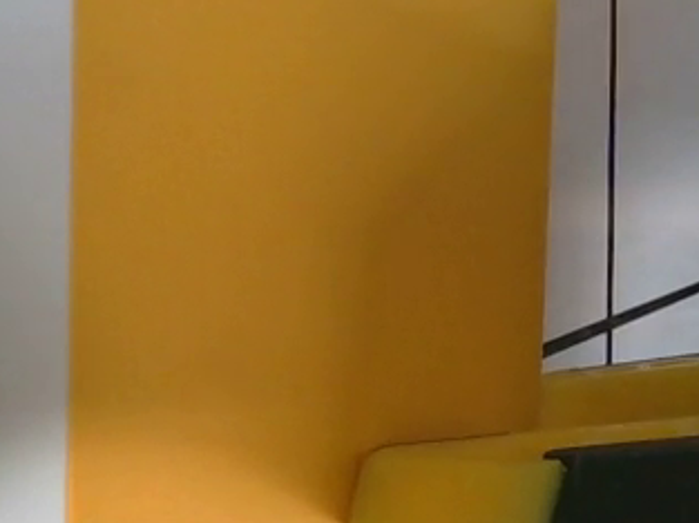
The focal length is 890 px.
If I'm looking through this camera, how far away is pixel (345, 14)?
140 mm
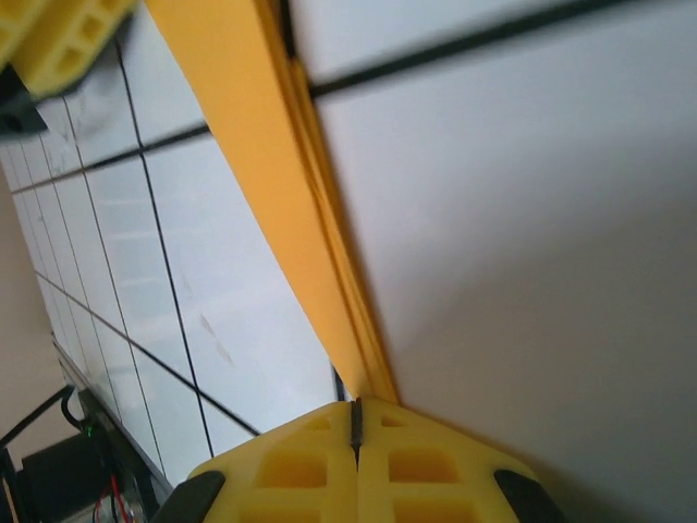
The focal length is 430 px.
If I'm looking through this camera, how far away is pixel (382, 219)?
79 mm
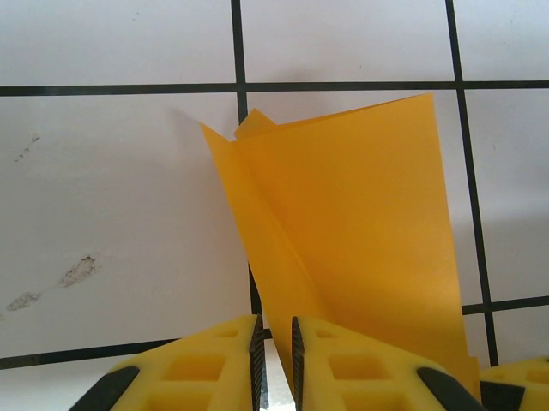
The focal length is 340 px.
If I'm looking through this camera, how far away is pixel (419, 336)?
140 mm
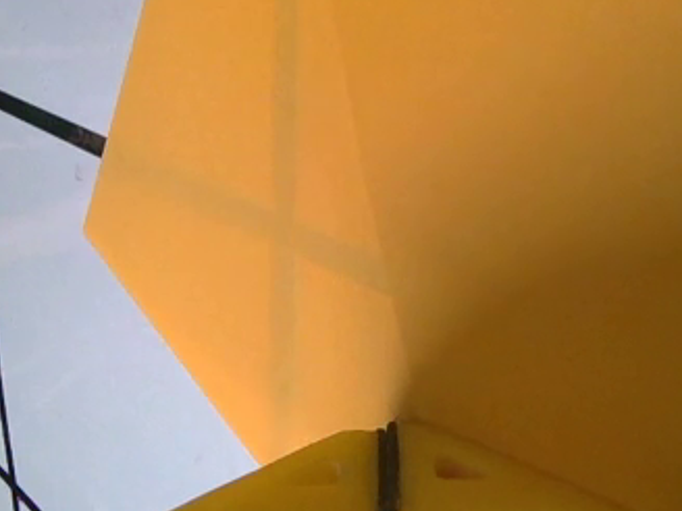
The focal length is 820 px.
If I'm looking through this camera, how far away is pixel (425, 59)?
78 mm
